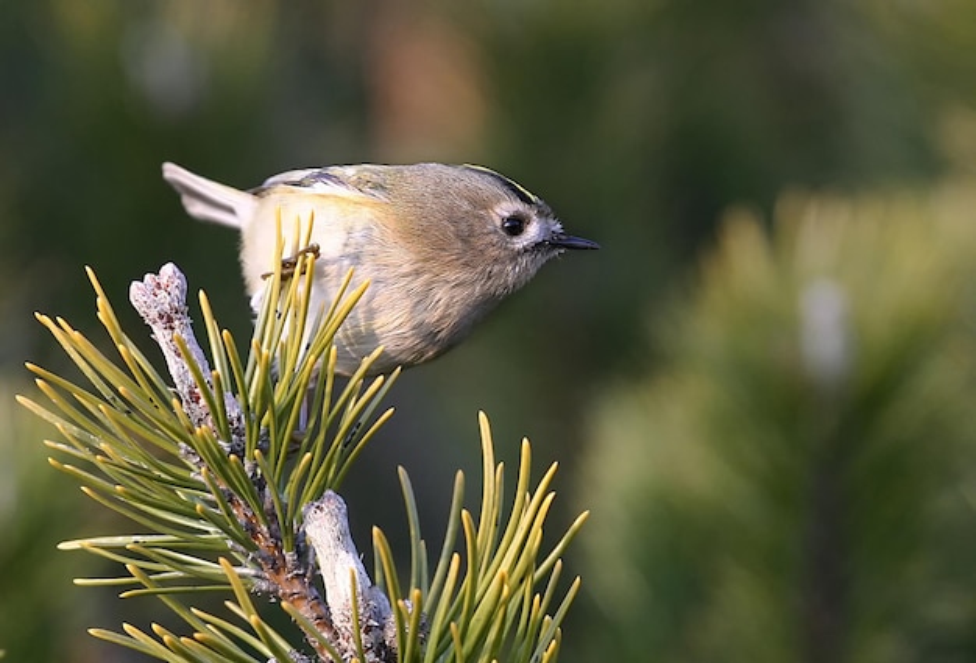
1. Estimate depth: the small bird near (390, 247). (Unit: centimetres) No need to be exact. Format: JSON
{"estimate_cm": 37}
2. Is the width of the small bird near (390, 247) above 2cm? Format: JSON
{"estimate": true}
